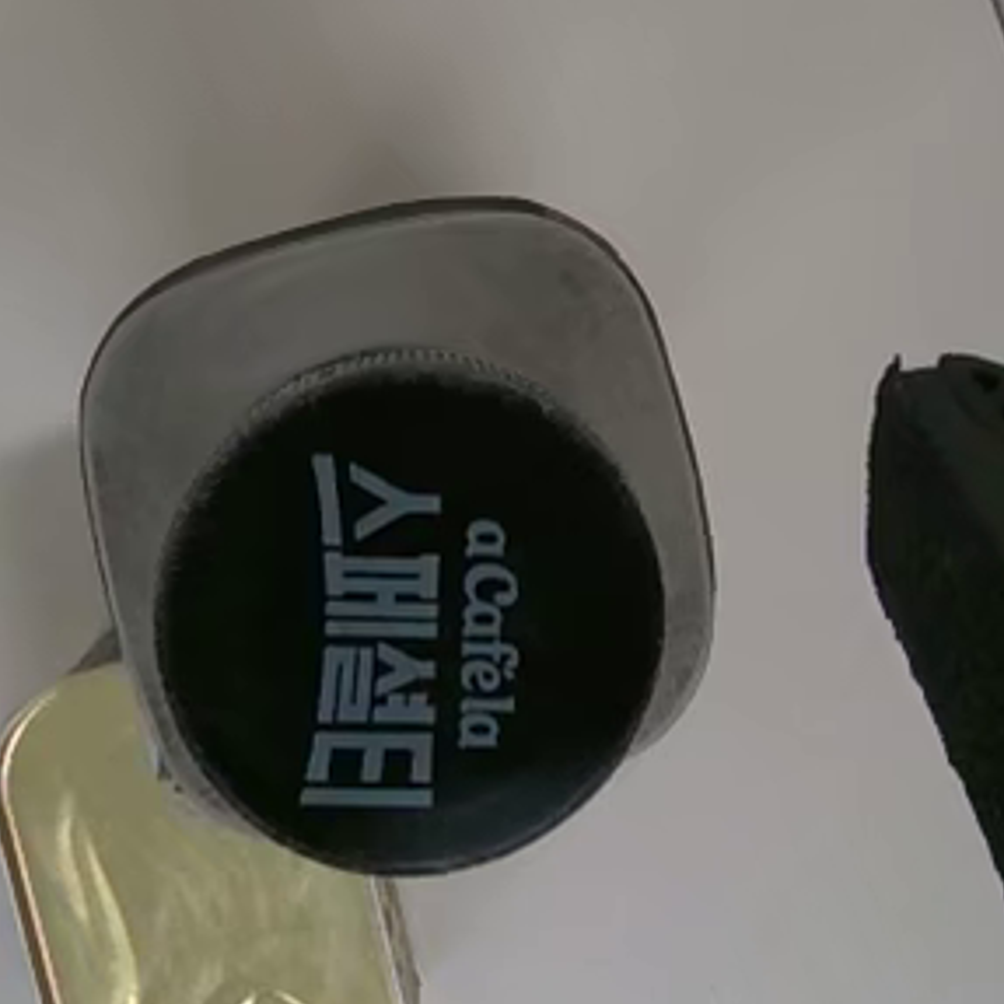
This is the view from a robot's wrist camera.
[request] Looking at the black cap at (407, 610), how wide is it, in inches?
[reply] About 1.5 in
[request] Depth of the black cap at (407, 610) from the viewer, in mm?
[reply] About 102 mm
